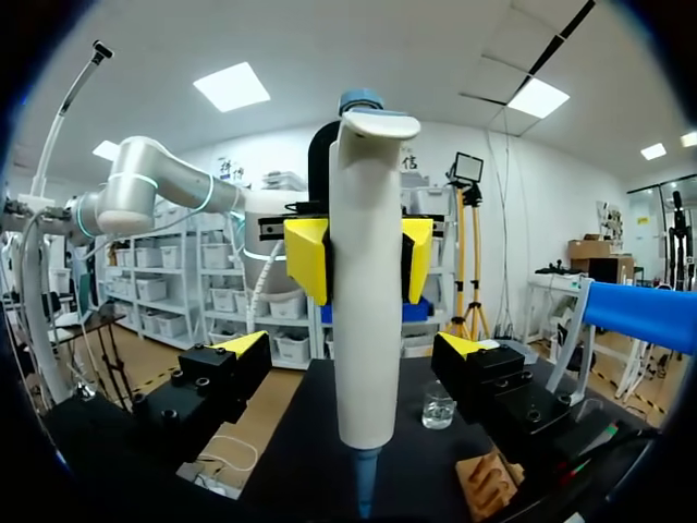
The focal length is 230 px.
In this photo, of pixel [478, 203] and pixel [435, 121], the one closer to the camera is pixel [478, 203].
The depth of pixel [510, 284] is 224 centimetres.
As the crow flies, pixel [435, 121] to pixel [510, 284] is 213 centimetres.
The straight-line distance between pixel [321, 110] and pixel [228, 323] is 257 centimetres.
